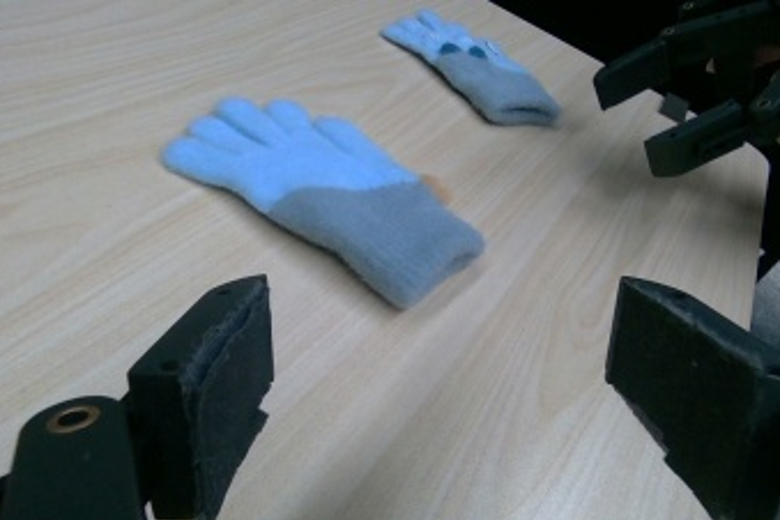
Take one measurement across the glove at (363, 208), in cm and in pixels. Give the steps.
Actual span: about 13.3 cm
Opposite edges: (209, 115), (463, 269)
Span in the image = sqrt((463 - 209)^2 + (269 - 115)^2) = 297 px
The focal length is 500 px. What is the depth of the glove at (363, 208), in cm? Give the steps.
Distance from the camera = focal length * actual span / span in the image = 500 * 13.3 / 297 = 22.4 cm
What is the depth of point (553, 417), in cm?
17.6
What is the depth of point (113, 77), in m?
0.232
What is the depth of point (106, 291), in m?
0.161
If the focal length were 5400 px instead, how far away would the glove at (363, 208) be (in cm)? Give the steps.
Distance from the camera = focal length * actual span / span in the image = 5400 * 13.3 / 297 = 241.8 cm
